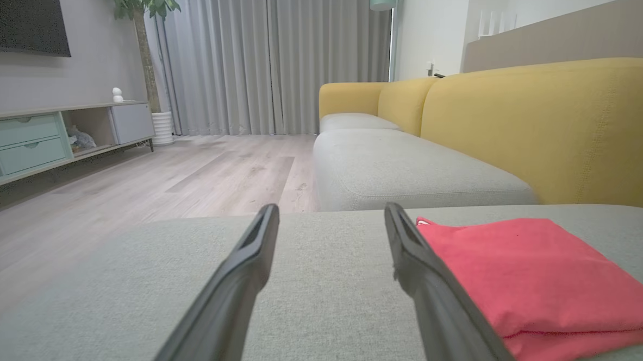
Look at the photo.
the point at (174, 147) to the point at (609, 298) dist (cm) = 332
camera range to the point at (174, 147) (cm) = 293
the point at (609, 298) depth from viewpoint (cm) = 21
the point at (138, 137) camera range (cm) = 247
